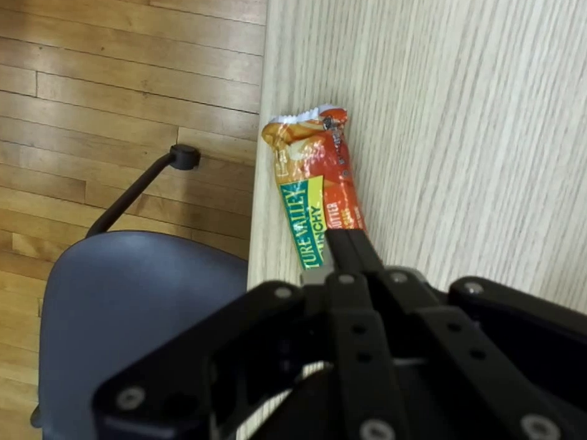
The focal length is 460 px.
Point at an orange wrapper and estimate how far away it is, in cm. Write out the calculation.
Position in the image: (321, 155)
Edge pixels: (281, 197), (352, 176)
Apparent size = sqrt((352 - 281)**2 + (197 - 176)**2) = 74 px
Actual size ~ 3.9 cm
Distance = focal length * actual size / apparent size = 460 * 3.9 / 74 = 24.2 cm
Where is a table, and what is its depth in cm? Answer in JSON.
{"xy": [484, 146], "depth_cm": 24.4}
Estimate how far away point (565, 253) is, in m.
0.255
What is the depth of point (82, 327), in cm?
65.3
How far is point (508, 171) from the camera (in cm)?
24.6
